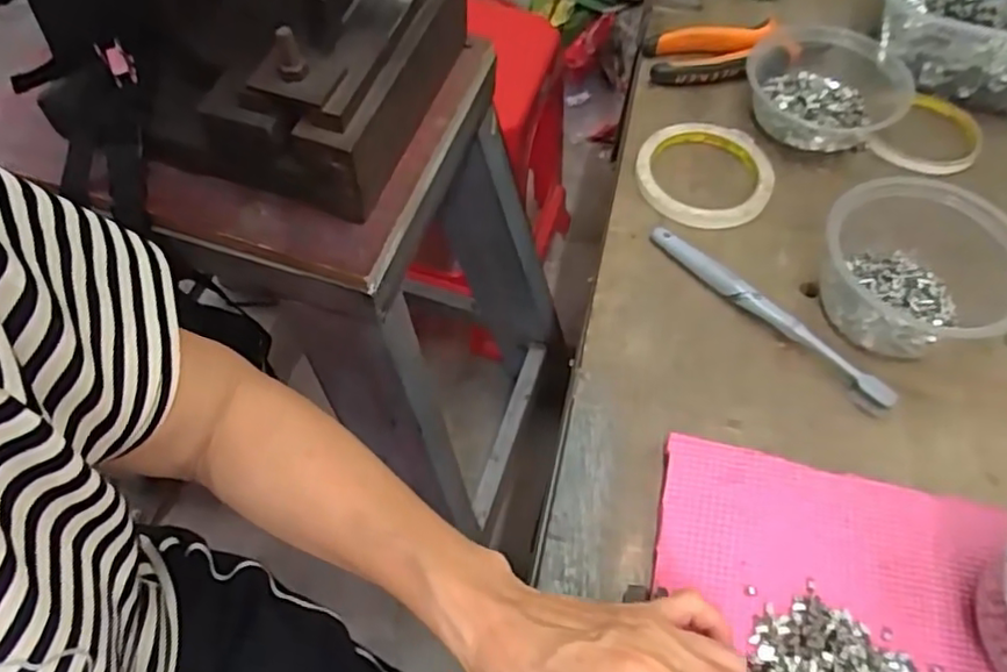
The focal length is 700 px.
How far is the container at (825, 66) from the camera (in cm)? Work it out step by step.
Opposite edges: (750, 89), (915, 89)
True span across the view ≈ 12.6 cm
Span in the image = 915 - 750 = 165 px
Distance = focal length · true span / span in the image = 700 · 12.6 / 165 = 53.5 cm
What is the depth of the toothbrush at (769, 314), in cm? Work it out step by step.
Opposite edges: (653, 231), (894, 406)
True span across the view ≈ 19.1 cm
Span in the image = √((894 - 653)² + (406 - 231)²) = 298 px
Distance = focal length · true span / span in the image = 700 · 19.1 / 298 = 44.9 cm
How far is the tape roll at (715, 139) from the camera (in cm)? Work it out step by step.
Opposite edges: (634, 173), (775, 173)
True span across the view ≈ 10.3 cm
Span in the image = 775 - 634 = 141 px
Distance = focal length · true span / span in the image = 700 · 10.3 / 141 = 51.1 cm
